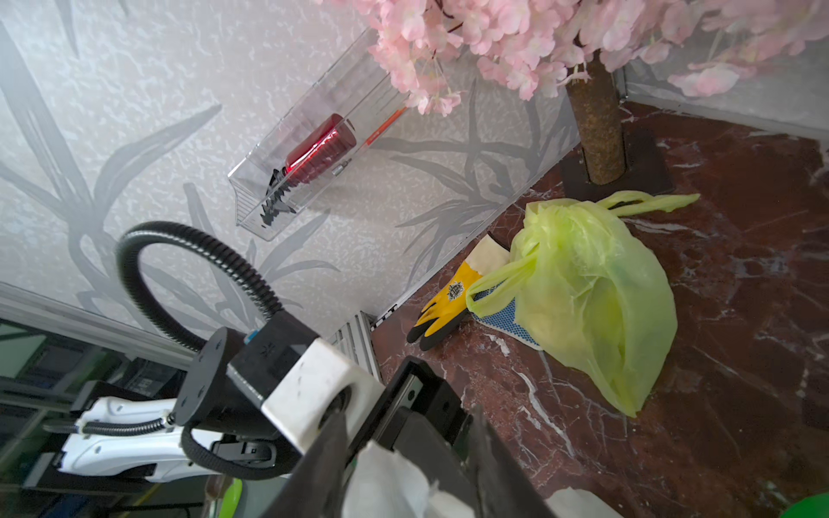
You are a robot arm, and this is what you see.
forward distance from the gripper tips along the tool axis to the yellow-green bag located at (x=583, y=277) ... 8.8 inches
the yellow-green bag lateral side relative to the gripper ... Right
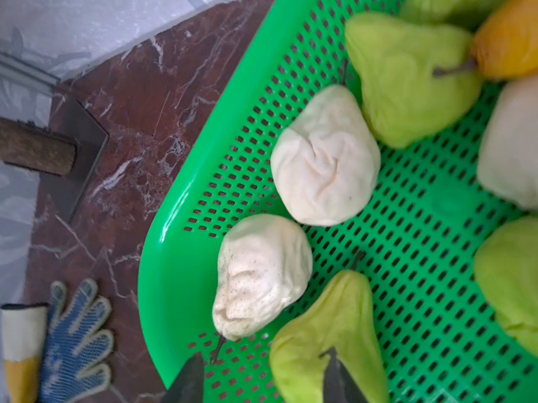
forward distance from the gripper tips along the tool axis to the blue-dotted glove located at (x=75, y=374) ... 7.6 inches
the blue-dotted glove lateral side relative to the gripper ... Left
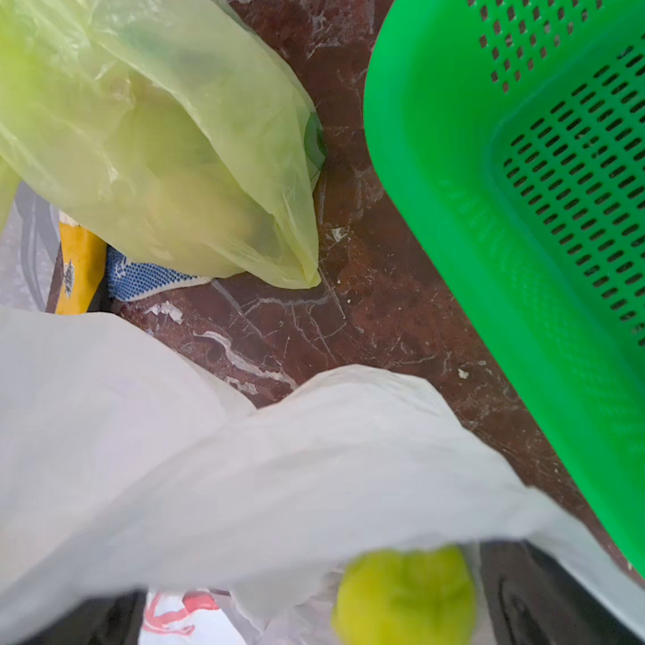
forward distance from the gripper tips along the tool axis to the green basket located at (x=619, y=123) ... 6.2 inches
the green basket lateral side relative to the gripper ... Right
